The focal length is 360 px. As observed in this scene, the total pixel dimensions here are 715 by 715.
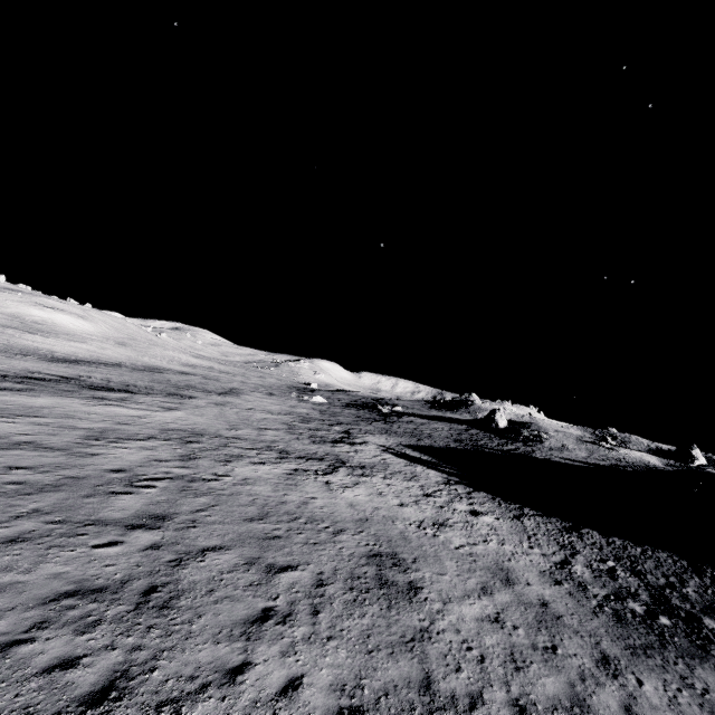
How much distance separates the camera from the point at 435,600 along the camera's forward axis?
1138 centimetres

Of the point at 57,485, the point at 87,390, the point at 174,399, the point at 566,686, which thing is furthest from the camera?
the point at 174,399

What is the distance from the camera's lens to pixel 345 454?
30.3m

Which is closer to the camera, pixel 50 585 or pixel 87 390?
pixel 50 585

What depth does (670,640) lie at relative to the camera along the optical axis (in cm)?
1227

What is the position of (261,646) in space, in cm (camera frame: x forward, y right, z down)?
(786, -210, 635)

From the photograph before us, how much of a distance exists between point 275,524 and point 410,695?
25.3 feet

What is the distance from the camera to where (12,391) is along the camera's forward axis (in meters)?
23.8

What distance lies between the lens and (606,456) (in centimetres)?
5009

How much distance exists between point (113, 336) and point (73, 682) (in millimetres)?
87407

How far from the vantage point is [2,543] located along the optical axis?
9055 millimetres

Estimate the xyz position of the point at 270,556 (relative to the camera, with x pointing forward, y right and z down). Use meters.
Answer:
(11.53, -2.79, 6.43)

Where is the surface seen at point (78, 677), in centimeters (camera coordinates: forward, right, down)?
(620, -483, 555)

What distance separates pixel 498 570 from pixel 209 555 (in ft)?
37.3

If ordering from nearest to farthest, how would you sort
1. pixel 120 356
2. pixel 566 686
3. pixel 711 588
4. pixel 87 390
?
pixel 566 686, pixel 711 588, pixel 87 390, pixel 120 356

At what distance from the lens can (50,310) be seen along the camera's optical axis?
71.4 m

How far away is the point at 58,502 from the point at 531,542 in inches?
824

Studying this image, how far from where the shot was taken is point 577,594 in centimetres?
1416

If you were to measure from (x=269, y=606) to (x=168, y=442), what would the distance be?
1480 cm

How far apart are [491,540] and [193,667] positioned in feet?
49.6

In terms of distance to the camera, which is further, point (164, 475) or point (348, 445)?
point (348, 445)

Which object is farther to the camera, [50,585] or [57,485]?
[57,485]

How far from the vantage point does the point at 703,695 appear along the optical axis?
32.2 ft
